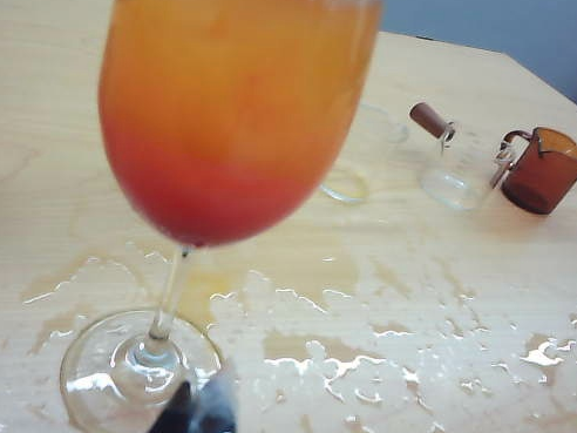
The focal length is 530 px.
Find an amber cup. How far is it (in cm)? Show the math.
Location: (551, 162)
Edges: (506, 196), (564, 135)
Apparent size = √((564 − 506)² + (196 − 135)²) = 84 px
Real size ≈ 7.6 cm
Depth = focal length × real size ÷ apparent size = 530 × 7.6 ÷ 84 = 48.0 cm
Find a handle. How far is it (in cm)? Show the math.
Location: (423, 115)
Edges: (413, 106), (443, 132)
Apparent size = √((443 − 413)² + (132 − 106)²) = 40 px
Real size ≈ 3.9 cm
Depth = focal length × real size ÷ apparent size = 530 × 3.9 ÷ 40 = 51.7 cm
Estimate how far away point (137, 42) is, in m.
0.13
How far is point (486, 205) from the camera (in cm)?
47.6
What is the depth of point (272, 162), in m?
0.14
